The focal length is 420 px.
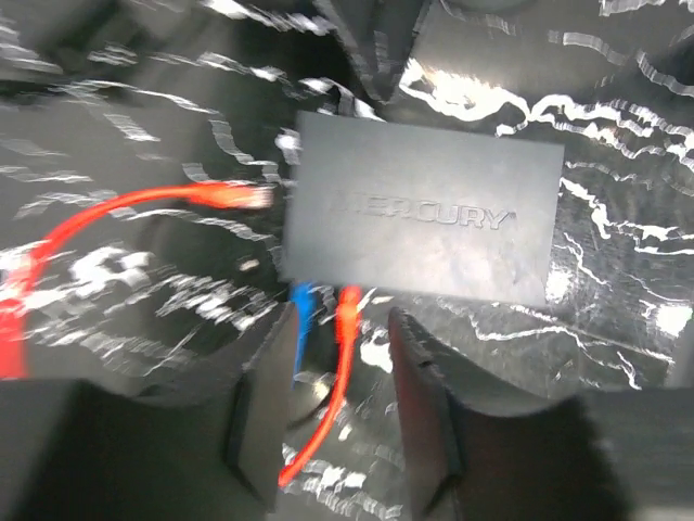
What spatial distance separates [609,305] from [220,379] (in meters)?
0.28

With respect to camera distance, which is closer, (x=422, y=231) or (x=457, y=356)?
(x=457, y=356)

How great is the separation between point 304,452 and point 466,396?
201mm

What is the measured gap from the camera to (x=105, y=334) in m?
0.27

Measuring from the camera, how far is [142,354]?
0.895 feet

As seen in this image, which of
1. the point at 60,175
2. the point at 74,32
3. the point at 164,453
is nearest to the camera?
the point at 164,453

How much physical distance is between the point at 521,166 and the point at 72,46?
279 mm

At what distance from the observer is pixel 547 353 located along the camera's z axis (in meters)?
0.28

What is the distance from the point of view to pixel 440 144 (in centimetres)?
25.0

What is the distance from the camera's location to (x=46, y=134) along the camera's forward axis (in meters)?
0.27

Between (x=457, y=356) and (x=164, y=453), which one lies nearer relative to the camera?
(x=164, y=453)

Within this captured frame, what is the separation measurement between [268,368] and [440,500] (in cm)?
4.3

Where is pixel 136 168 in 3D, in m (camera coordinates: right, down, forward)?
(-0.137, -0.062, 0.271)

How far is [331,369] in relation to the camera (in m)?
0.28

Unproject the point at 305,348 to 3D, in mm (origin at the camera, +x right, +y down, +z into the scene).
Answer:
(-28, 55, 275)

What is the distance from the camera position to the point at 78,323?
0.890ft

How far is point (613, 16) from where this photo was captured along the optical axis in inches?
10.88

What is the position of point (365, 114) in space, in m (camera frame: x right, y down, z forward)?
(0.011, -0.097, 0.273)

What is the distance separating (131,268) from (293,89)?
6.13 inches

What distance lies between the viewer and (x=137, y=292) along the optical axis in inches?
10.71

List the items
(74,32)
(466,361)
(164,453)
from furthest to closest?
(74,32), (466,361), (164,453)

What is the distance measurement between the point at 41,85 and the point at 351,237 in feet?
0.72

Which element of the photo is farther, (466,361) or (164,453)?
(466,361)
